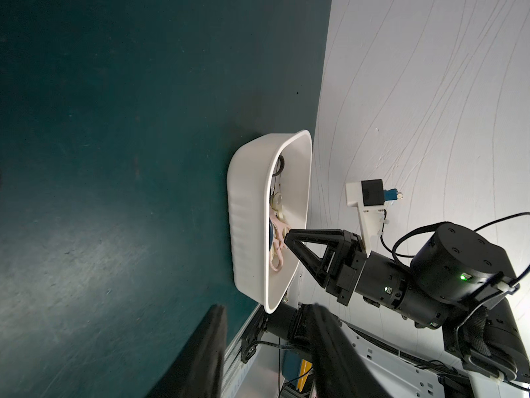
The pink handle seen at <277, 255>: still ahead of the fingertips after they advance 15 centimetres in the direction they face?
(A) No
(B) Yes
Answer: B
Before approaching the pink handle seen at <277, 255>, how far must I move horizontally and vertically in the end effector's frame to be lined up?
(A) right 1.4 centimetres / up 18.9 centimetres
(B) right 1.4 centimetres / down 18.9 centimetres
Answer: B
